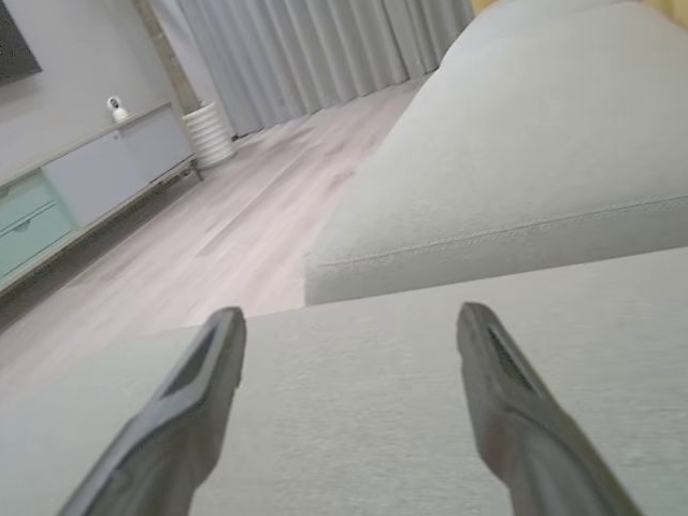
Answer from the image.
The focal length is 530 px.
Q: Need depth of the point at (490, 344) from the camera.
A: 9 cm
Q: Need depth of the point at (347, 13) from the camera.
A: 367 cm
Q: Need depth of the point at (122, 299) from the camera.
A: 190 cm
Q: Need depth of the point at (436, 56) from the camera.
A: 364 cm
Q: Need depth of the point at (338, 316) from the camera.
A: 42 cm
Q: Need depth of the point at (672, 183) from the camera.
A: 48 cm
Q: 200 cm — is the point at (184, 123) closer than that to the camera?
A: no
